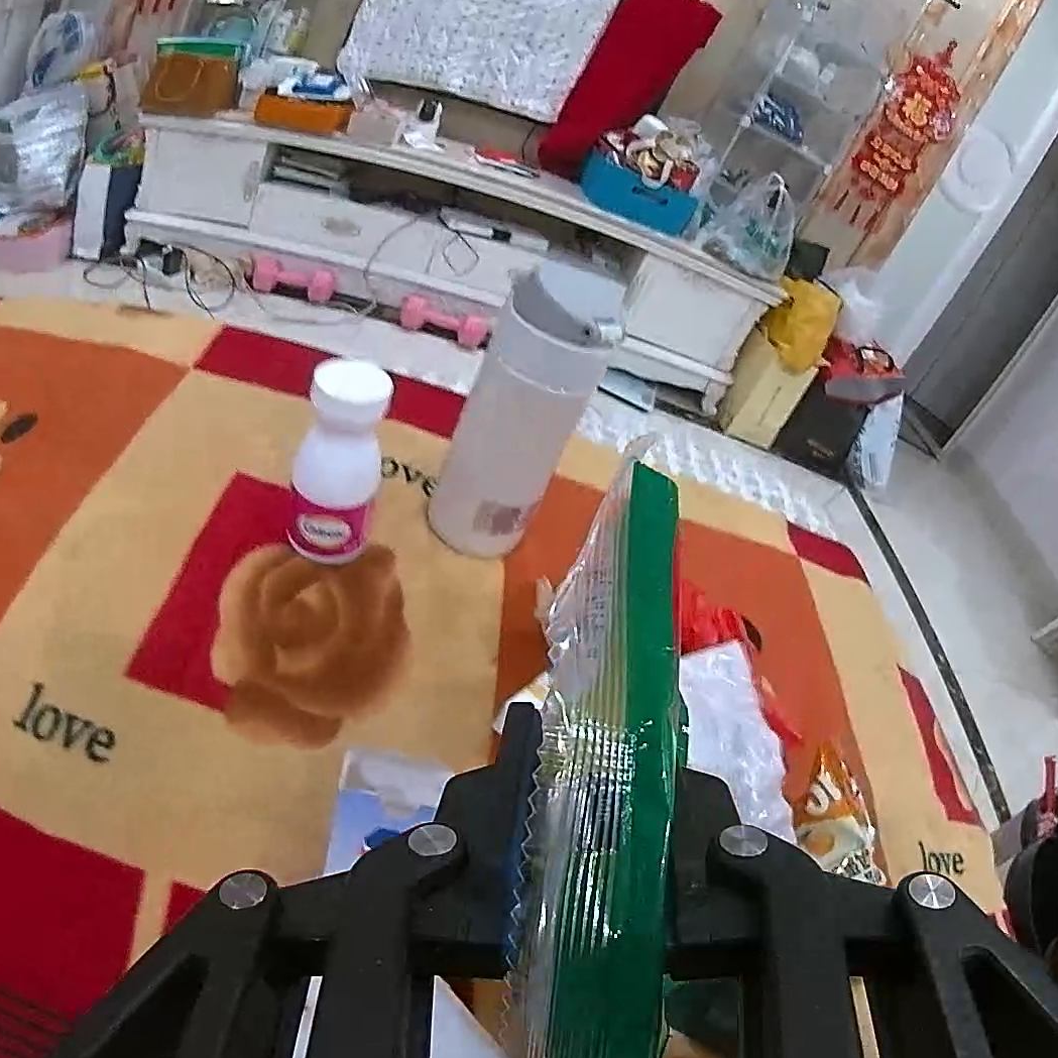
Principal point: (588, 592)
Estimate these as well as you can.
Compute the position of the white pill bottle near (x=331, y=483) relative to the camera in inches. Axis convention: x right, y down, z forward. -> -5.1, -1.9, 11.7
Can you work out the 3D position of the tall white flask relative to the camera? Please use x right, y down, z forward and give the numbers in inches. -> -0.6, -4.6, 11.3
